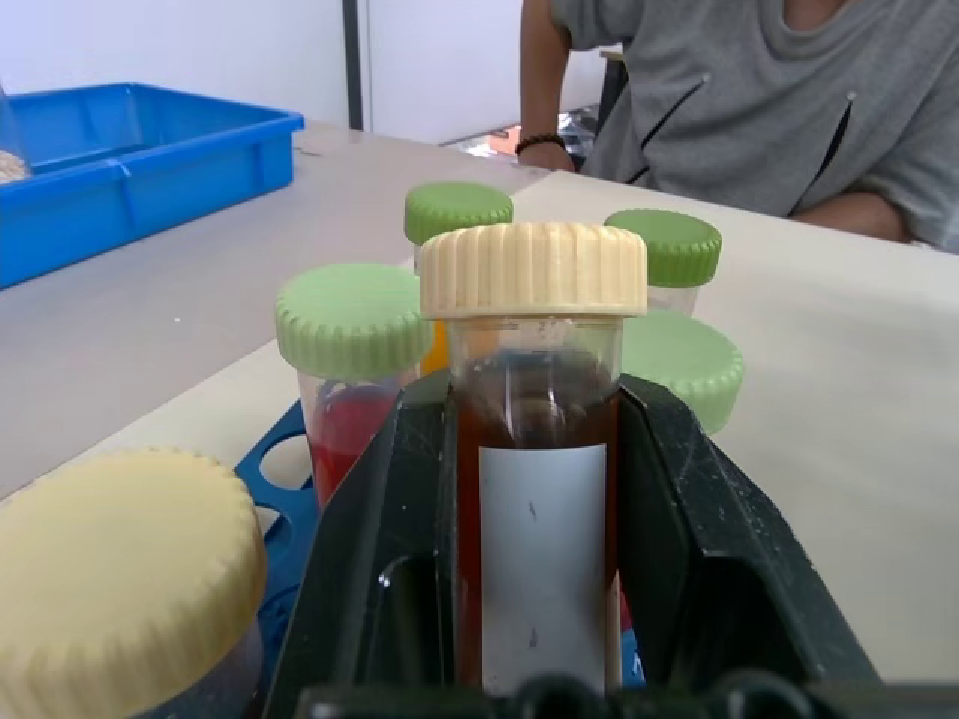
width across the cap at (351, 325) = 3.2 cm
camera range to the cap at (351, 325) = 12.1 cm
